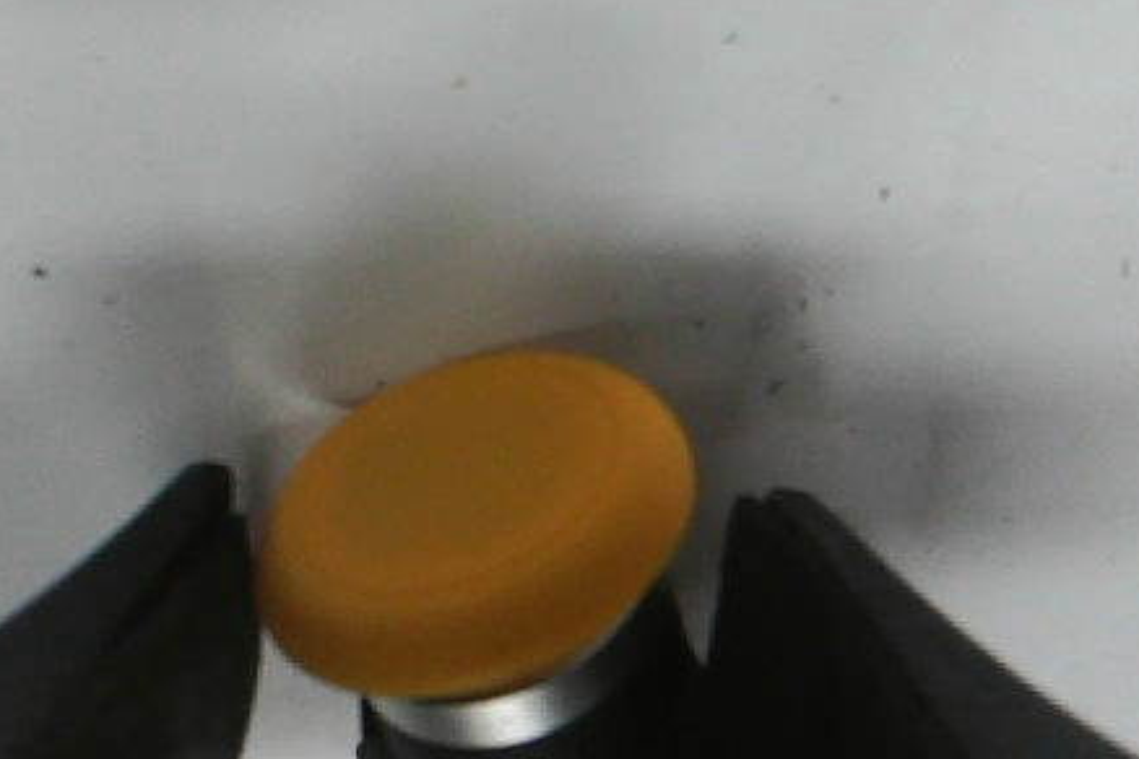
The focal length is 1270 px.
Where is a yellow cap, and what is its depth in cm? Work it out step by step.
Position in the image: (469, 531)
Edges: (301, 665), (649, 387)
Apparent size = sqrt((649 - 301)^2 + (665 - 387)^2) = 445 px
Physical size ≈ 3.7 cm
Depth = focal length * physical size / apparent size = 1270 * 3.7 / 445 = 10.6 cm
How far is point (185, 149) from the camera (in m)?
0.111
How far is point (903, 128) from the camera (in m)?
0.123
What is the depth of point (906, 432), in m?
0.136
